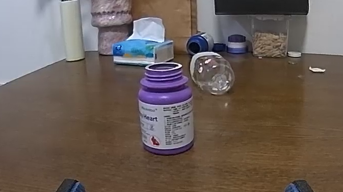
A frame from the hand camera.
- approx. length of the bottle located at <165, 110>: 11.1 cm.
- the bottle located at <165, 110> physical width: 6.3 cm.
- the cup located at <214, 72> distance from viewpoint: 56.6 cm.
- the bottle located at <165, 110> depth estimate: 35.2 cm.
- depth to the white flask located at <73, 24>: 91.3 cm.
